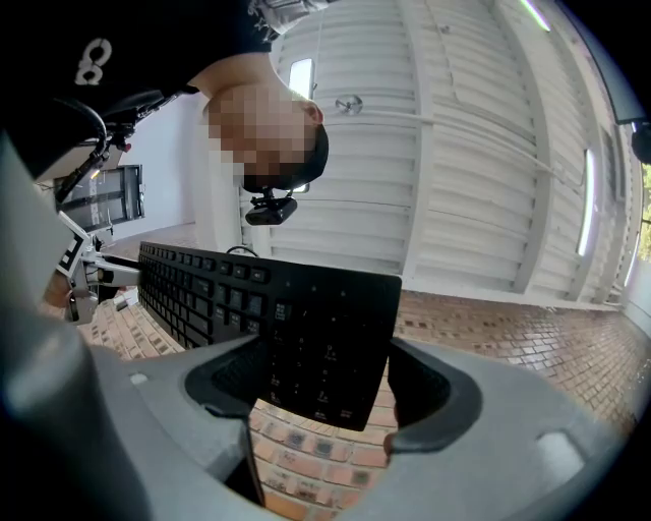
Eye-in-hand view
What depth would a depth sensor at the camera report for the point at (238, 229)?
(1) 2.70 m (2) 4.11 m (3) 1.77 m
-> (3)
Which of these is closer to the viewer: the point at (409, 133) or the point at (189, 214)?
(1) the point at (409, 133) (2) the point at (189, 214)
-> (1)
distance from camera to the point at (314, 189)?
(1) 0.14 m (2) 1.44 m (3) 0.30 m (4) 0.66 m
-> (2)
